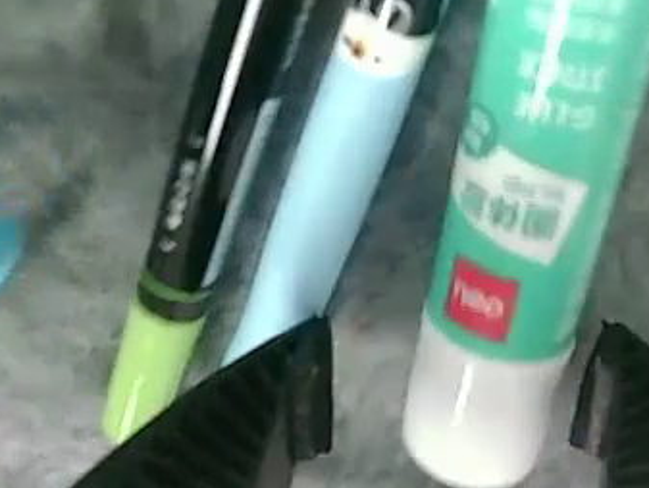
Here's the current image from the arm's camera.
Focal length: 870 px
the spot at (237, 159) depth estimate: 10.8 cm.
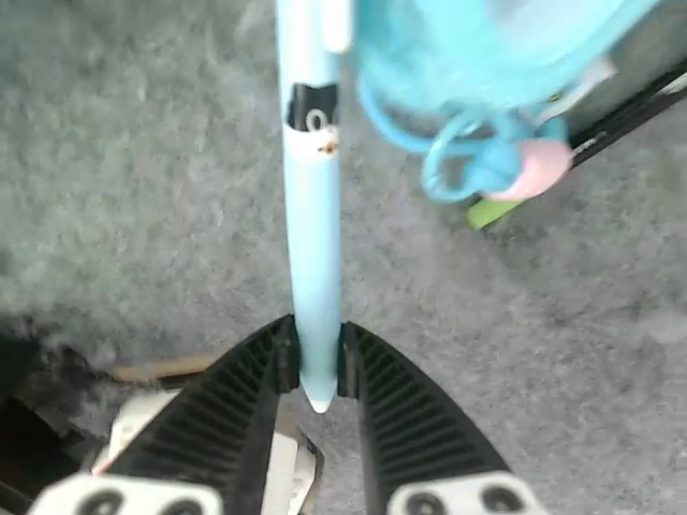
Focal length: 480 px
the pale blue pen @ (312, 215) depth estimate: 9.9 cm.
